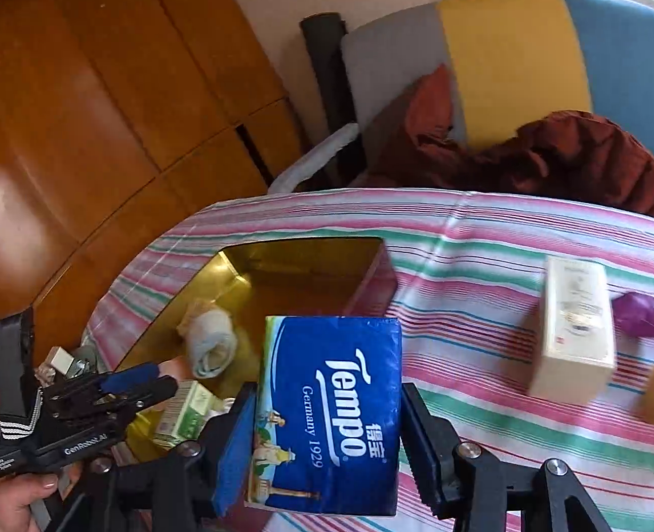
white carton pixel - (575, 328)
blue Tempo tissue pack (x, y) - (330, 414)
